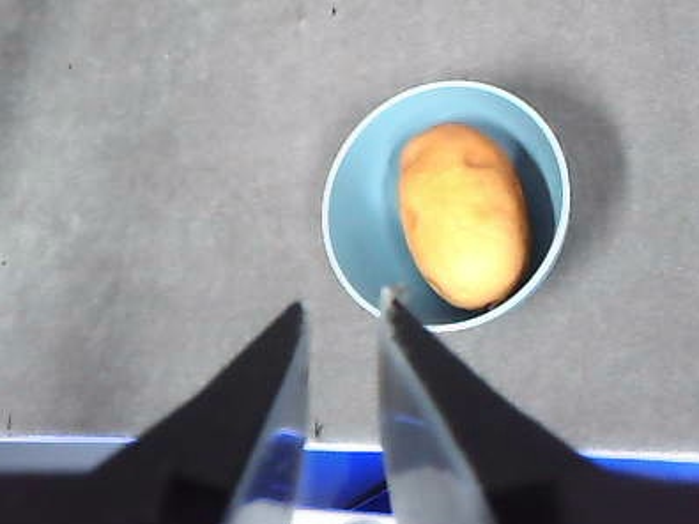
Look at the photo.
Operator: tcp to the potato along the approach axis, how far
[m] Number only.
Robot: 0.208
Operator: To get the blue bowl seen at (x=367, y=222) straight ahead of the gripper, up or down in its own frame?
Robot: down
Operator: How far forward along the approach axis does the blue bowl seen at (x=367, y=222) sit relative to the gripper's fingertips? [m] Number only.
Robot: 0.258
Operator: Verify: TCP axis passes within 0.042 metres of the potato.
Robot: no
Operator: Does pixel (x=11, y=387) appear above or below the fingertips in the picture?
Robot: below
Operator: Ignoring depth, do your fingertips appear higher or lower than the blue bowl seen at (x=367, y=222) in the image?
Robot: lower
